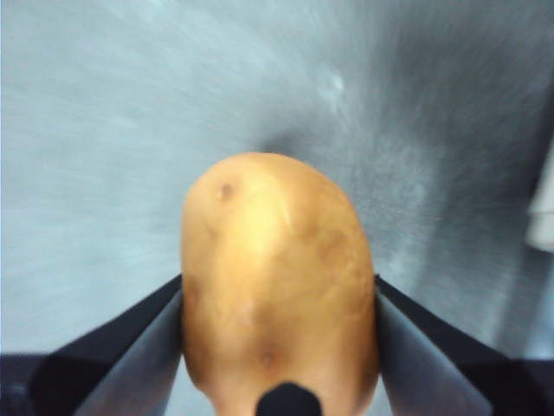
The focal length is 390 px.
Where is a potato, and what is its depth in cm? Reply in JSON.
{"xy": [280, 305], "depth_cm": 8.8}
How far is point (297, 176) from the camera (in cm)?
10.3
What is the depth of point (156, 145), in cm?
18.7
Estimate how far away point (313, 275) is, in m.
0.09
